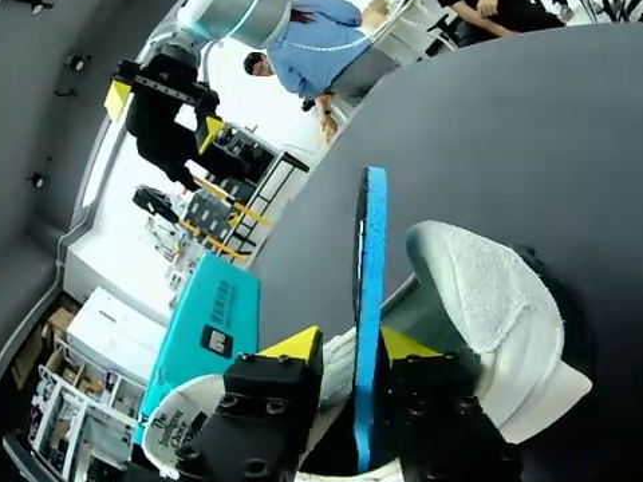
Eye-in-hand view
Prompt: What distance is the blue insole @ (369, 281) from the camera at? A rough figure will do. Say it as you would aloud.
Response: Eighty-six millimetres

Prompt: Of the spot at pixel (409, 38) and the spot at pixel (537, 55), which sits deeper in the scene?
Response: The spot at pixel (409, 38)

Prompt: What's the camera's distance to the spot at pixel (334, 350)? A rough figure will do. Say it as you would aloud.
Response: One hundred forty-two millimetres

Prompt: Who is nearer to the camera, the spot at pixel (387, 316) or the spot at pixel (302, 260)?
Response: The spot at pixel (387, 316)

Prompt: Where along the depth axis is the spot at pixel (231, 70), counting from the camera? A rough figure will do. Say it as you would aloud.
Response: Two thousand five hundred seventeen millimetres

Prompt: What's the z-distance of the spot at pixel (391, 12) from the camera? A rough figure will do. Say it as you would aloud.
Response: Two thousand one hundred eight millimetres

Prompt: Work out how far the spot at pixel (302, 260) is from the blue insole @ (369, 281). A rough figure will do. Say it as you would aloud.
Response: Four hundred thirty-four millimetres

